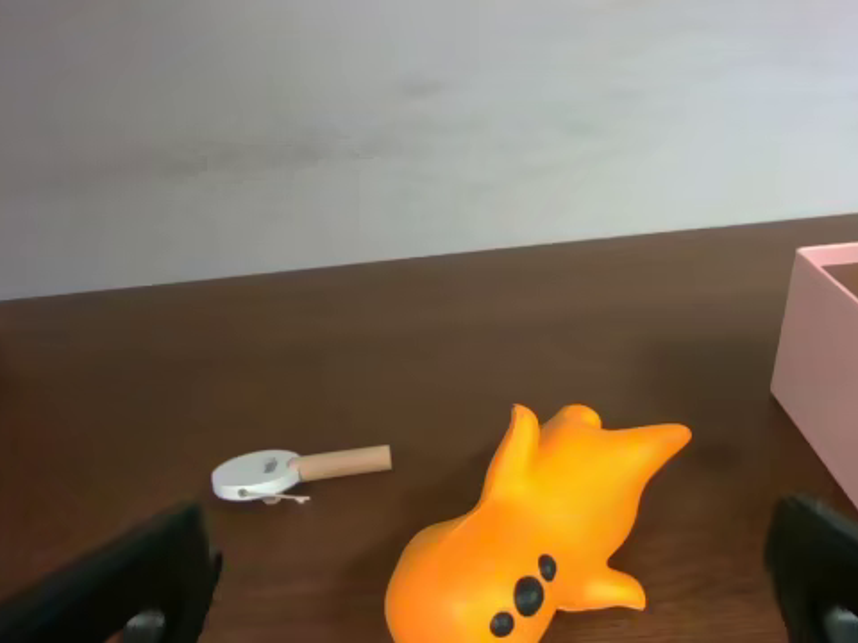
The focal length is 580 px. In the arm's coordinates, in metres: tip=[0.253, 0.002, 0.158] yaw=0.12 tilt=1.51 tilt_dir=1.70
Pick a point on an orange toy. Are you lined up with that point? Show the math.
Orange toy: pixel (501, 565)
Going straight down, the gripper lands: below the image
Gap right in the image ~ -0.007 m
Gap up in the image ~ 0.074 m
Image right, in the arm's axes = (cos(yaw), sin(yaw)) = (cos(0.12), sin(0.12)) = (0.993, 0.120)
Image up, in the arm's axes = (-sin(yaw), cos(yaw)) = (-0.120, 0.993)
Move = gap right * image right + gap up * image up = -0.007 * (0.993, 0.120) + 0.074 * (-0.120, 0.993) = (-0.016, 0.073) m
Goal = tip + move = (0.253, 0.002) + (-0.016, 0.073) = (0.237, 0.075) m
Length of the move = sqrt((-0.016)**2 + 0.073**2) = 0.075 m
Lined up (within 0.02 m)? 0.075 >= 0.02, so no
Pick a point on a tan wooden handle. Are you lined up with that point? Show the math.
Tan wooden handle: pixel (358, 461)
Going straight down, the gripper lands: below the image
Gap right in the image ~ -0.095 m
Gap up in the image ~ 0.189 m
Image right, in the arm's axes = (cos(yaw), sin(yaw)) = (cos(0.12), sin(0.12)) = (0.993, 0.120)
Image up, in the arm's axes = (-sin(yaw), cos(yaw)) = (-0.120, 0.993)
Move = gap right * image right + gap up * image up = -0.095 * (0.993, 0.120) + 0.189 * (-0.120, 0.993) = (-0.117, 0.176) m
Goal = tip + move = (0.253, 0.002) + (-0.117, 0.176) = (0.136, 0.178) m
Length of the move = sqrt((-0.117)**2 + 0.176**2) = 0.211 m
Lined up (within 0.02 m)? 0.211 >= 0.02, so no
